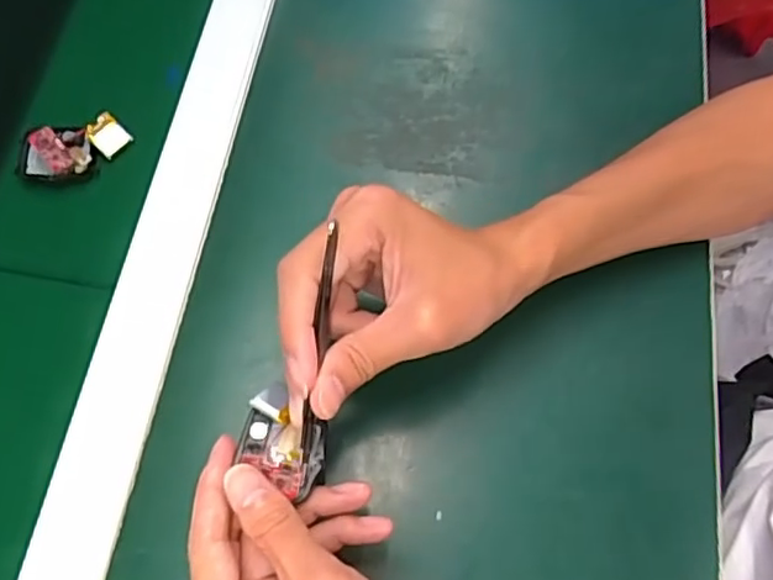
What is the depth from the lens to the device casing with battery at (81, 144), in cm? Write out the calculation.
Edge pixels: (22, 160), (132, 134)
Physical span parallel to the image plane ~ 6.9 cm
Apparent span = sqrt((132 - 22)**2 + (160 - 134)**2) = 113 px
Focal length ~ 720 px
Depth = focal length * physical span / apparent span = 720 * 6.9 / 113 = 44.0 cm
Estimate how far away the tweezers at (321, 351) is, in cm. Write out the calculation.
Edge pixels: (328, 224), (310, 451)
Physical span parallel to the image plane ~ 9.7 cm
Apparent span = sqrt((328 - 310)**2 + (451 - 224)**2) = 228 px
Depth = focal length * physical span / apparent span = 720 * 9.7 / 228 = 30.6 cm
